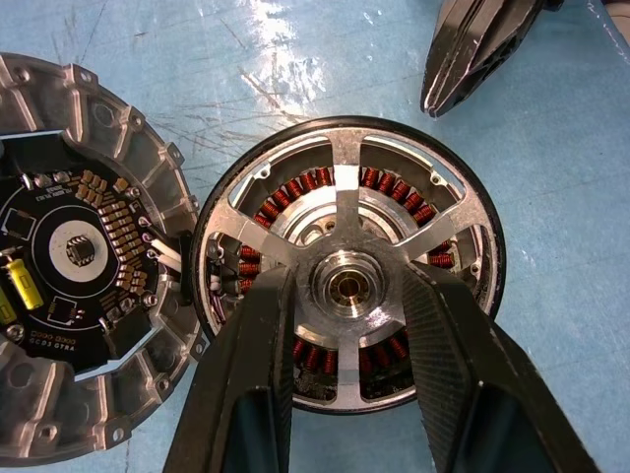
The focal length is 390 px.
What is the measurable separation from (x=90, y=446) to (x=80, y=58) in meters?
0.206

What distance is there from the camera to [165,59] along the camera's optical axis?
20.4cm

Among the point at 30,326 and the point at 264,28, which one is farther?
the point at 264,28

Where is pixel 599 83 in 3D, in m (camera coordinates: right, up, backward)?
(0.131, 0.072, -0.173)

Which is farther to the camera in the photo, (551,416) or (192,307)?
(192,307)

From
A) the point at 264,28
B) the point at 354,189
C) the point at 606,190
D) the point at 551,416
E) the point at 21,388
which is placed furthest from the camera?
the point at 264,28

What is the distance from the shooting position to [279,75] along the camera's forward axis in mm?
194

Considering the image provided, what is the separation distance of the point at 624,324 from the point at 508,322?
45mm

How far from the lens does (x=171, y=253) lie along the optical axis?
121 mm

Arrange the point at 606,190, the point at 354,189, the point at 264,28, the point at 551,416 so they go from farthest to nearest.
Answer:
the point at 264,28 → the point at 606,190 → the point at 354,189 → the point at 551,416

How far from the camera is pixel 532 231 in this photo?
0.159 m

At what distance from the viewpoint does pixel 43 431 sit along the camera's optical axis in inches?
3.31

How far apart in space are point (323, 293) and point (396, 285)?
0.020 meters

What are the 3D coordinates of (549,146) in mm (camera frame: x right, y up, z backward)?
(104, 41, -168)

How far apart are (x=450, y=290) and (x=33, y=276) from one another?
9.6cm

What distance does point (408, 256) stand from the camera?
0.355ft

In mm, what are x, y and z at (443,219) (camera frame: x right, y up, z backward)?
(39, 6, -116)

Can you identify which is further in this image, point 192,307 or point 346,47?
point 346,47

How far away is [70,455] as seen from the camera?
89 millimetres

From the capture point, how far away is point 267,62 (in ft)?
0.646

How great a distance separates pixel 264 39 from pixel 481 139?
120mm

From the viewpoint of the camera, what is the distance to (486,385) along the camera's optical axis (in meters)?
0.061

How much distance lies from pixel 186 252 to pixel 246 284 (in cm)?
2.2
